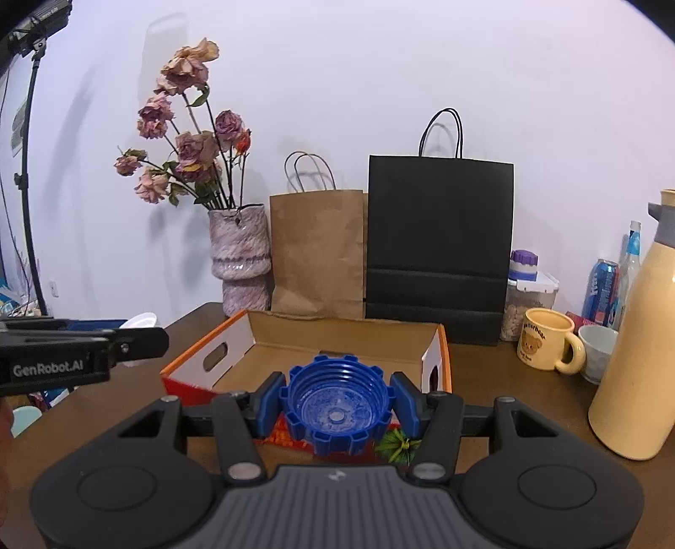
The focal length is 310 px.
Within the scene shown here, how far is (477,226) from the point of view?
0.473m

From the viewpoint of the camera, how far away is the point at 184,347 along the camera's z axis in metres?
0.543

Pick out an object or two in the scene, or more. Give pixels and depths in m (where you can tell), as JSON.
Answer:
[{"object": "blue ribbed lid", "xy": [337, 406], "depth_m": 0.131}, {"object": "yellow mug", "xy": [548, 344], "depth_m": 0.419}, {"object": "tall yellow thermos", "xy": [637, 358]}, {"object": "brown table", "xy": [505, 379], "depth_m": 0.422}, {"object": "white lid", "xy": [141, 321]}]

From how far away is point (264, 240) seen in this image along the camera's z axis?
2.085 ft

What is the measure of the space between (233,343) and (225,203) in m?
0.304

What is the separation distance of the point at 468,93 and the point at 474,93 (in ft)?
0.039

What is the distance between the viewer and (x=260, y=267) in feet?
2.087

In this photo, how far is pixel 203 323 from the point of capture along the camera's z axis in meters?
0.648

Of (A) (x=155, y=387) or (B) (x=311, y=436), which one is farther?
(A) (x=155, y=387)

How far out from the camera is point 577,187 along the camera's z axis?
48.0 centimetres

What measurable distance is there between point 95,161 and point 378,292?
1.062m

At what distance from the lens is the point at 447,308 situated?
53.0cm

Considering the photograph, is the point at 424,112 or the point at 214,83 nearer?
the point at 424,112

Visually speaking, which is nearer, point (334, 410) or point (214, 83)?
point (334, 410)

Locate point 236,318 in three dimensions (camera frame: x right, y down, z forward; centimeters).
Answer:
(-16.7, 2.2, 49.8)

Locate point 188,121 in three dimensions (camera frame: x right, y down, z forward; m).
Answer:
(-0.392, -0.479, 0.648)

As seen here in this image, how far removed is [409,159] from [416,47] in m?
0.288

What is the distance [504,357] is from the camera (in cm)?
48.1
